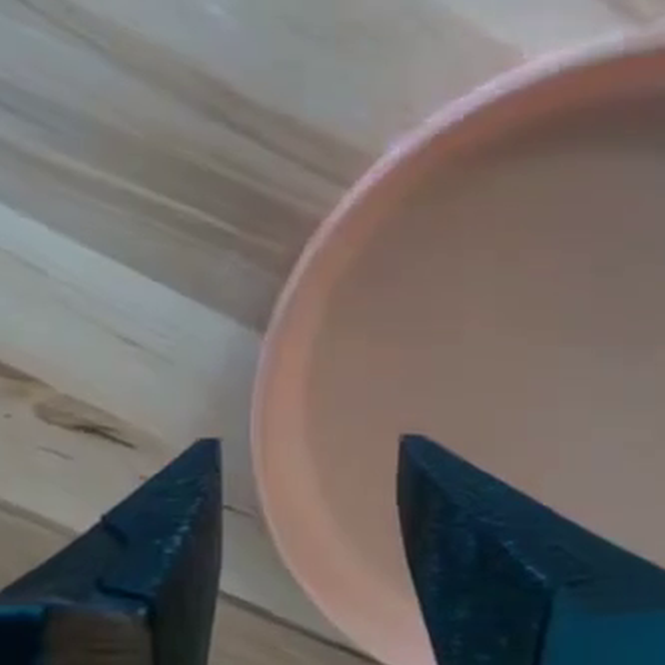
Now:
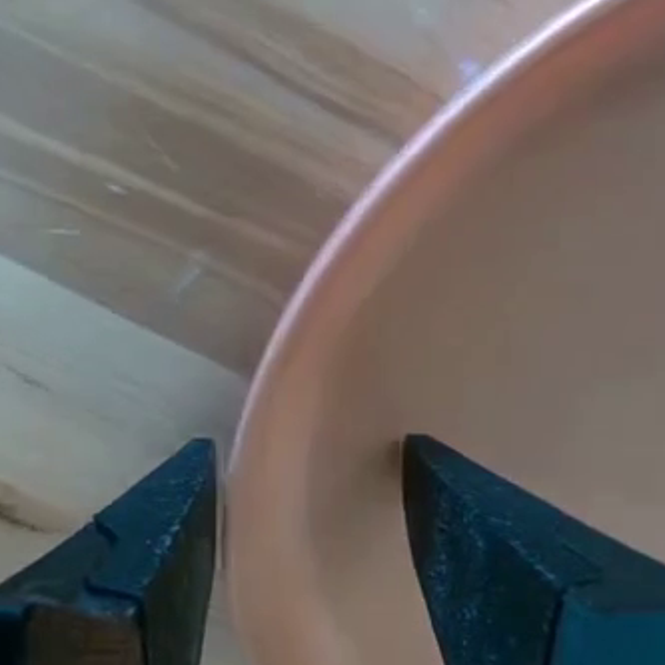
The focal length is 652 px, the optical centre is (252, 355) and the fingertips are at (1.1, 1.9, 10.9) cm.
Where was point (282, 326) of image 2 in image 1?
[278, 310]
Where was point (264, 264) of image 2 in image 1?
[272, 262]
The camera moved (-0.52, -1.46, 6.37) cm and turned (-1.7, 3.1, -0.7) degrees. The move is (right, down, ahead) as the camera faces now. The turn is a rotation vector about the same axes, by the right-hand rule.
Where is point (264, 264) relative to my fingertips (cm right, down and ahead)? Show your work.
Same point in image 1: (272, 262)
Lens distortion: small
Corrected for the turn = (272, 262) rotated by (1.7, -3.1, 0.7) degrees = (238, 242)
Disparity in x = 238 - 264 = -26 px
Pixels from centre = 238 - 252 = -14 px
Depth = (focal length * move right - pixels from centre * move ahead) / disparity = (652 * (-0.52) - (-14) * 6.37) / (-26) = (-339.04 - (-89.18)) / (-26) = -249.86 / (-26) = 9.6 cm
Right of the camera = (x - centre x) * depth / focal length = (264 - 252) * 9.6 / 652 = 0.2 cm
Down from the camera = (y - centre y) * depth / focal length = (264 - 355) * 9.6 / 652 = -1.3 cm
Offset = (right, down, depth) - fingertips = (0.2, -1.3, 9.6) - (1.1, 1.9, 10.9) = (-0.9, -3.2, -1.3) cm
Between the fingers? no
